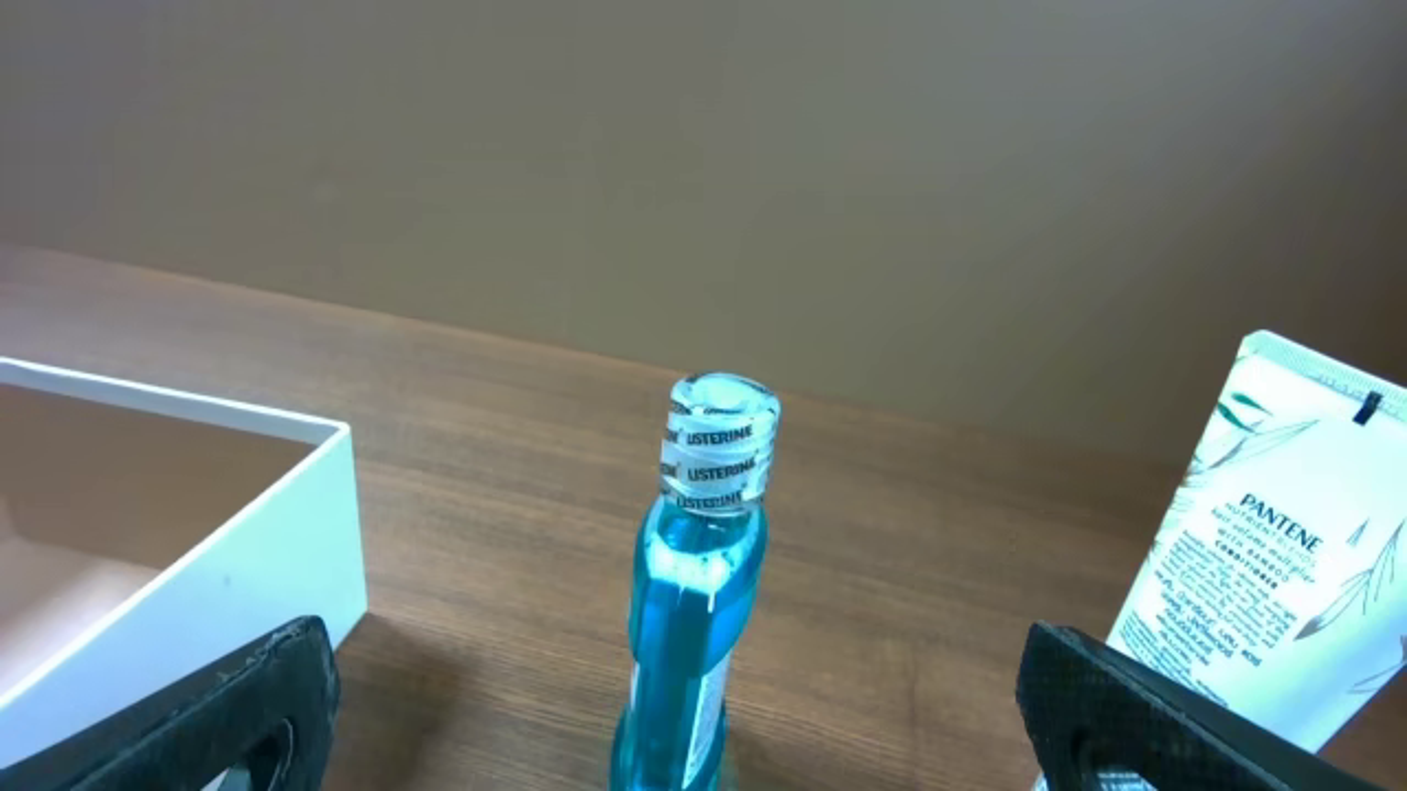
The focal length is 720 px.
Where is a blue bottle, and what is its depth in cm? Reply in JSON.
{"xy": [702, 605], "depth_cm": 19.8}
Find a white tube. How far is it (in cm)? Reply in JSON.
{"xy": [1263, 583], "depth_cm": 18.5}
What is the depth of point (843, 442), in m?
0.560
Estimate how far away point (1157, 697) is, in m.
0.071
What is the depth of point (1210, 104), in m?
0.481
